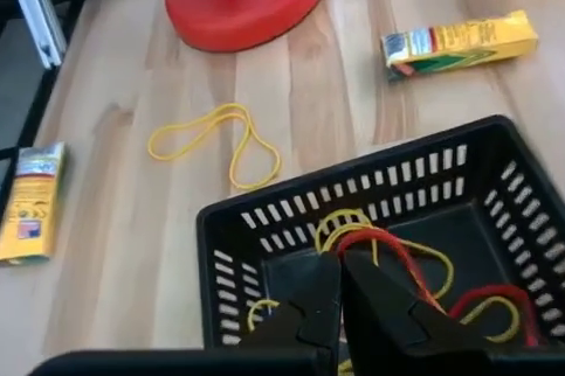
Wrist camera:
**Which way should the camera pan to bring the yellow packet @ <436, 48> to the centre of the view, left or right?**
right

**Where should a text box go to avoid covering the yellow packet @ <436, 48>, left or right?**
left

